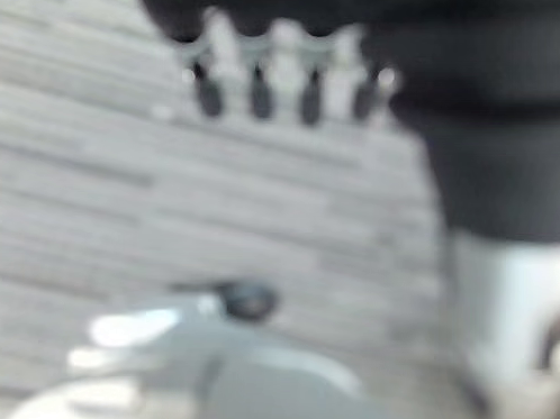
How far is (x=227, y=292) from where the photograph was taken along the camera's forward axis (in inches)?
20.97

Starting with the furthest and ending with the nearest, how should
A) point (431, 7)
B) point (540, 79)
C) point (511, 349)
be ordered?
1. point (511, 349)
2. point (540, 79)
3. point (431, 7)

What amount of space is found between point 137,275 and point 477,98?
0.52 m

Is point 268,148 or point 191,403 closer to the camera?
point 191,403

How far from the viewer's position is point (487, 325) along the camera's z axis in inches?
4.40

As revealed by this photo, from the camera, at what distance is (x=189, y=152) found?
560 mm

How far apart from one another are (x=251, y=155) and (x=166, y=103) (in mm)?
151

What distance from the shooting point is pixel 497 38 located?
66 mm

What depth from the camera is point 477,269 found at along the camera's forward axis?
0.343 feet

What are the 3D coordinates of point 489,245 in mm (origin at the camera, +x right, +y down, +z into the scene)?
(61, 10, 99)

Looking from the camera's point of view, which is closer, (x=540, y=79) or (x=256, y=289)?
(x=540, y=79)

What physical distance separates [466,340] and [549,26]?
0.436ft

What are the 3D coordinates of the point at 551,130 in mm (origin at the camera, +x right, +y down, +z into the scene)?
(61, -18, 78)

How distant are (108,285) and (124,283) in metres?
0.02

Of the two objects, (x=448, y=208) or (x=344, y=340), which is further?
(x=344, y=340)

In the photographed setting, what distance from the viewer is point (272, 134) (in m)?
0.57

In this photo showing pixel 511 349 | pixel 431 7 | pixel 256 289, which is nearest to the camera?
pixel 431 7

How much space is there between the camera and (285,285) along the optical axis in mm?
541

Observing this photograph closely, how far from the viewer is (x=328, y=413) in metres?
0.14

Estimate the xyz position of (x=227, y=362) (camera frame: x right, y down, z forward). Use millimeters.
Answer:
(-23, 69, 155)

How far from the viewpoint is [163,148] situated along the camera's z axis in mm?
559

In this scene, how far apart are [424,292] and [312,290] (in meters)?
0.19
